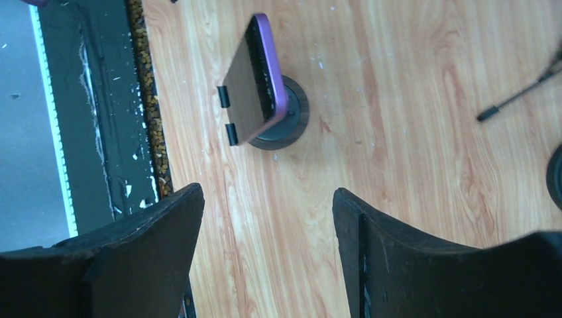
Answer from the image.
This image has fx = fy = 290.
**whats the distance to the purple phone at (x=258, y=99) from the gripper fingers
(a) 7.8 centimetres
(b) 2.2 centimetres
(c) 4.2 centimetres**
a

